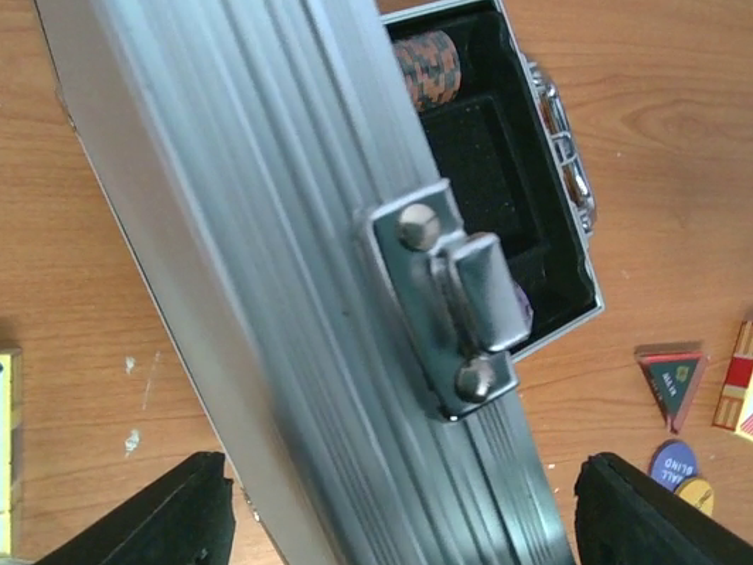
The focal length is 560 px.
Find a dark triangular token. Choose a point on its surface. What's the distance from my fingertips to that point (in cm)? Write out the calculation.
Where the fingertips would meet: pixel (405, 487), depth ≈ 9.5 cm
Dark triangular token: pixel (674, 374), depth ≈ 40.9 cm
Forward = object depth - fingertip depth = 40.9 - 9.5 = 31.4 cm
Right of the fingertips ≈ 20.4 cm
Down from the fingertips ≈ 3.2 cm
Straight-line distance = √(forward² + right² + down²) = √(31.4² + 20.4² + 3.2²) = 37.6 cm
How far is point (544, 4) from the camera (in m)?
0.37
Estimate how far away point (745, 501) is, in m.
0.45
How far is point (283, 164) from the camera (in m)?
0.07
